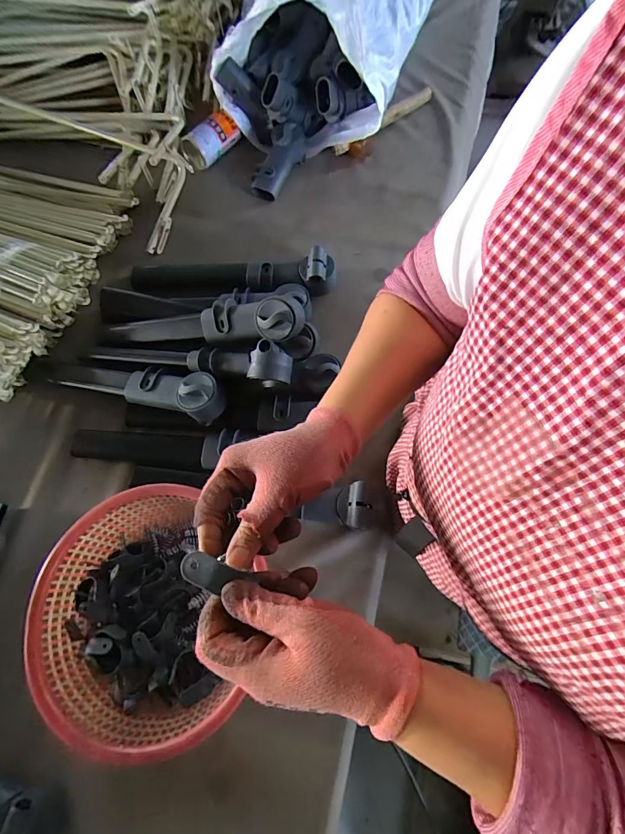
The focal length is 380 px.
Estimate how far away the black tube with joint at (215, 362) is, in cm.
62.7
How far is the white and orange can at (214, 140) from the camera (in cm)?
80.3
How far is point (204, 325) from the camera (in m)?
0.597
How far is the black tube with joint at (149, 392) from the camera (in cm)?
63.5
